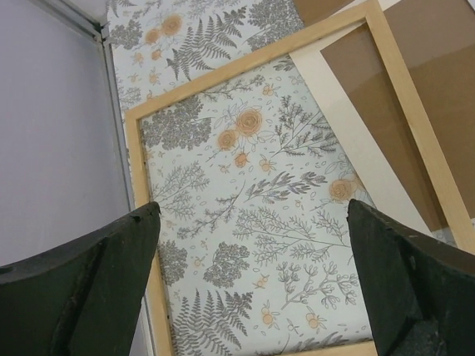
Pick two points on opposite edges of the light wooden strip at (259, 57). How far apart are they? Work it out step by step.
Physical size ≈ 38.2 cm
Endpoints: (129, 116), (364, 10)
Size in the image = √((364 − 129)² + (116 − 10)²) = 258 px
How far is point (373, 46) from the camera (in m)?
0.417
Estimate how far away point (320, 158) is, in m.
0.419
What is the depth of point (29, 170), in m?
0.439
